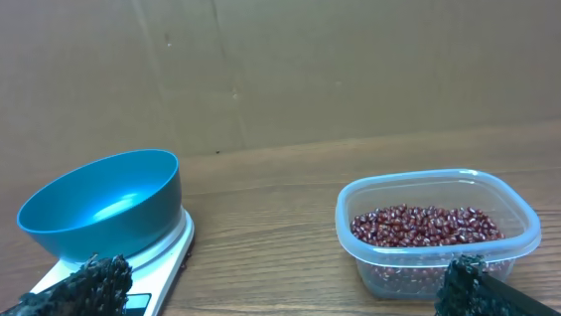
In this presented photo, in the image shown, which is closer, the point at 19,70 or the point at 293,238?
the point at 293,238

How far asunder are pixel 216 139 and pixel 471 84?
1.570ft

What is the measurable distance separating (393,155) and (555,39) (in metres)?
0.319

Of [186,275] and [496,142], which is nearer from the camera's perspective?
[186,275]

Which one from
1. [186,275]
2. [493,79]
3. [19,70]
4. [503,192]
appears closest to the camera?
[503,192]

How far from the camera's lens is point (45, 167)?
28.70 inches

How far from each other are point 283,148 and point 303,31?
0.215 meters

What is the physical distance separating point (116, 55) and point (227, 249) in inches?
17.30

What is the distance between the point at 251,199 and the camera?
0.480 meters

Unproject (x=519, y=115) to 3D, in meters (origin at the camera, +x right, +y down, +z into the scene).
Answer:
(0.429, -0.075, 0.562)

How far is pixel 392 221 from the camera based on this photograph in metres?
0.314

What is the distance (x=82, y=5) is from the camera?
57.0cm

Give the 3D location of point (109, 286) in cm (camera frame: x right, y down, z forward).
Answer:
(-4.5, 3.4, 8.5)

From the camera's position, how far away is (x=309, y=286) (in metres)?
0.317

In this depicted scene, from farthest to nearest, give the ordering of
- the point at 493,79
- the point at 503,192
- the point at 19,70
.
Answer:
the point at 19,70, the point at 493,79, the point at 503,192

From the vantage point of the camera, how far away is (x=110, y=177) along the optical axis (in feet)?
1.421

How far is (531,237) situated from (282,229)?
0.256 m

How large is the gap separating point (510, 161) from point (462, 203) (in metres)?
0.199

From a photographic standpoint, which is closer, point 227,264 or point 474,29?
point 227,264

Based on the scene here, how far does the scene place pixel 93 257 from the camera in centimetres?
31.3

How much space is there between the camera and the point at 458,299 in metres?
0.086

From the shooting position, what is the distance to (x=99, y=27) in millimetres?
583

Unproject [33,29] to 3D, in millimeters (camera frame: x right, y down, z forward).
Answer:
(-453, -236, 598)
